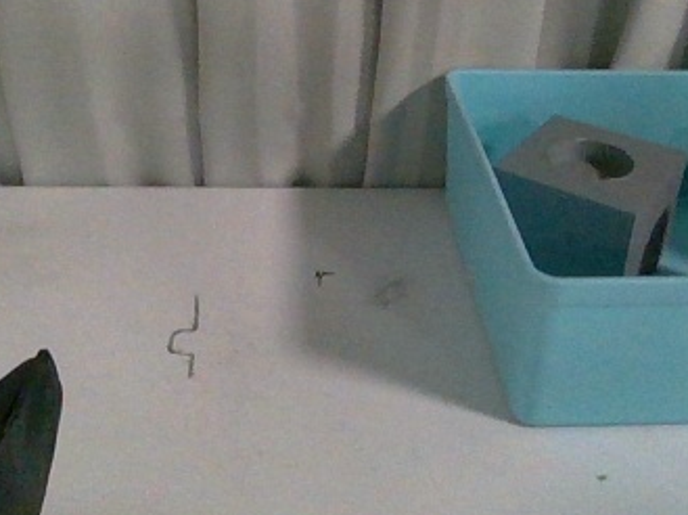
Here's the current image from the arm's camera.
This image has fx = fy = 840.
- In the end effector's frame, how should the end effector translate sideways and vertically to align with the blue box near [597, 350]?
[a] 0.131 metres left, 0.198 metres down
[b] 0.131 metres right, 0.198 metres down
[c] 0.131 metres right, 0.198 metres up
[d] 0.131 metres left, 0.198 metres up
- b
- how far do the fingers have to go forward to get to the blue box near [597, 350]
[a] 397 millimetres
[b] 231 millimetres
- b
